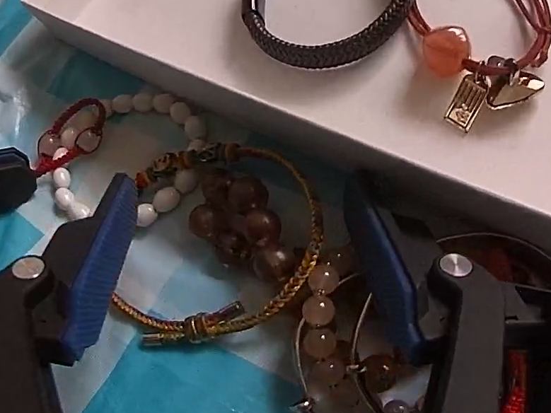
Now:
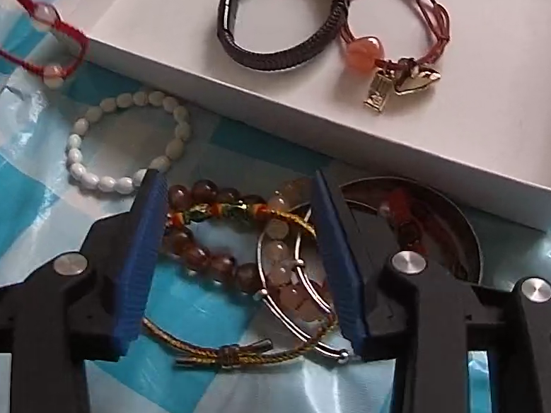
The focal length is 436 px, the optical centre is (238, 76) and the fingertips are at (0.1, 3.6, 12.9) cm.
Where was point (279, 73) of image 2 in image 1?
[328, 72]
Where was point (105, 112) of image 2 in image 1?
[99, 119]
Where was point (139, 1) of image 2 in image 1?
out of view
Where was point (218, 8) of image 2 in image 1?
out of view
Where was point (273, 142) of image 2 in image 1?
[322, 171]
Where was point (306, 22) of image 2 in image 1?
[361, 3]
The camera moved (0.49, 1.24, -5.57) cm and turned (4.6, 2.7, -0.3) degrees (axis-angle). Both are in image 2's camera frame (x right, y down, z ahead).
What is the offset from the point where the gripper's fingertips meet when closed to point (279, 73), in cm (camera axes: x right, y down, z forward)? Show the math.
Match in image 1: (328, 72)
Lens distortion: small
Without the rotation = (328, 72) rotated by (-4.6, -2.7, 0.3) degrees = (307, 107)
Parallax in y = 107 - 73 = 34 px
Pixels from centre = 107 - 76 = 31 px
Depth = (focal length * move down - pixels from centre * move ahead) / parallax = (436 * 1.24 - 31 * (-5.57)) / 34 = (540.64 - (-172.67)) / 34 = 713.31 / 34 = 21.0 cm
Right of the camera = (x - centre x) * depth / focal length = (279 - 238) * 21.0 / 436 = 2.0 cm
Down from the camera = (y - centre y) * depth / focal length = (73 - 76) * 21.0 / 436 = -0.1 cm
From the fingertips = (right, down, depth) - fingertips = (2.0, -0.1, 21.0) - (0.1, 3.6, 12.9) = (1.9, -3.7, 8.1) cm
Between the fingers? no
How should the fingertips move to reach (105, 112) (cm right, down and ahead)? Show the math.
Match in image 1: (99, 119)
Lens distortion: small
Without the rotation = (99, 119) rotated by (-4.6, -2.7, 0.3) degrees = (74, 155)
Parallax in y = 155 - 112 = 43 px
Pixels from centre = 155 - 76 = 79 px
Depth = (focal length * move down - pixels from centre * move ahead) / parallax = (436 * 1.24 - 79 * (-5.57)) / 43 = (540.64 - (-440.03)) / 43 = 980.67 / 43 = 22.8 cm
Right of the camera: about -7.2 cm
Down from the camera: about 2.0 cm
From the fingertips = (right, down, depth) - fingertips = (-7.2, 2.0, 22.8) - (0.1, 3.6, 12.9) = (-7.3, -1.6, 9.9) cm
Between the fingers? no
